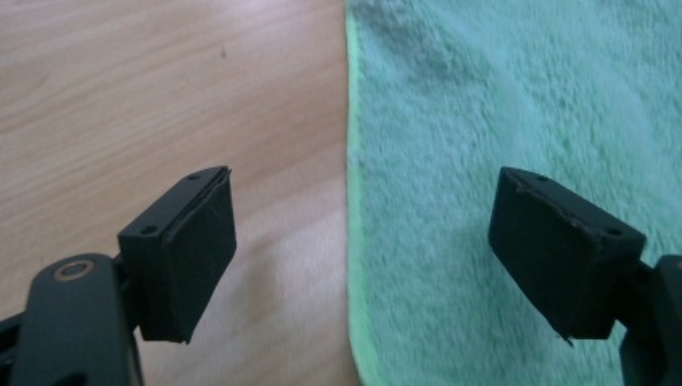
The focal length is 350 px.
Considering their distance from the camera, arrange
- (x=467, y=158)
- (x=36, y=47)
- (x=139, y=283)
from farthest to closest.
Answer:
(x=36, y=47), (x=467, y=158), (x=139, y=283)

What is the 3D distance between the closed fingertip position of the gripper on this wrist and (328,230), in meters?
0.022

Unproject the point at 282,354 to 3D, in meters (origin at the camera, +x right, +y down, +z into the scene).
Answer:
(-0.018, 0.050, 0.108)

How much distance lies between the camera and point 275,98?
0.490 feet

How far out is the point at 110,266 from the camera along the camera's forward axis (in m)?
0.066

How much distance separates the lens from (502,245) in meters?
0.094

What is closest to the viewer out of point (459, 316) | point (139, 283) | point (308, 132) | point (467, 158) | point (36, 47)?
point (139, 283)

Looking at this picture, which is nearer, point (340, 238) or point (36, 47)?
point (340, 238)

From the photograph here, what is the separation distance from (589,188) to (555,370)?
2.38 inches

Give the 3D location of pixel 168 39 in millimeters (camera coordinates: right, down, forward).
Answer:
(-83, -74, 166)

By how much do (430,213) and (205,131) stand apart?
0.096m

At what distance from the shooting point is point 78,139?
0.143 m

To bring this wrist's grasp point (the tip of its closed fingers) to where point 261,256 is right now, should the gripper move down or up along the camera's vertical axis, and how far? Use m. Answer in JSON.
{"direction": "down", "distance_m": 0.020}

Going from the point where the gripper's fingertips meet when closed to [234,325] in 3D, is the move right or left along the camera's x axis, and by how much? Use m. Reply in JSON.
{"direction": "left", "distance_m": 0.044}

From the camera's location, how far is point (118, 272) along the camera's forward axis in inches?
2.64

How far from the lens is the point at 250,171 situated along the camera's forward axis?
0.443ft

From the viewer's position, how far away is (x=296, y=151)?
0.138 m

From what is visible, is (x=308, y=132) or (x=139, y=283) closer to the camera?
(x=139, y=283)

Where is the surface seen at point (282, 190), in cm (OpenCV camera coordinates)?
(-2.2, -0.1, 13.1)

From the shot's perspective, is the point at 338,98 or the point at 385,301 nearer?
the point at 385,301

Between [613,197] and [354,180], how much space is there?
0.086 m

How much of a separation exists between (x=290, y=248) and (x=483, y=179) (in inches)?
2.73

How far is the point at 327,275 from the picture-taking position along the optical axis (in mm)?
118

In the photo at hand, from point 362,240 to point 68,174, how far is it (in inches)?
4.65

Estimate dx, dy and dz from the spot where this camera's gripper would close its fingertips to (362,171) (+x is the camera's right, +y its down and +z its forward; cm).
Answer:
(-0.2, -1.0, 1.5)

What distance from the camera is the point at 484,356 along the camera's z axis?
0.093 m

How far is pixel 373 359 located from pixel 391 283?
0.83 inches
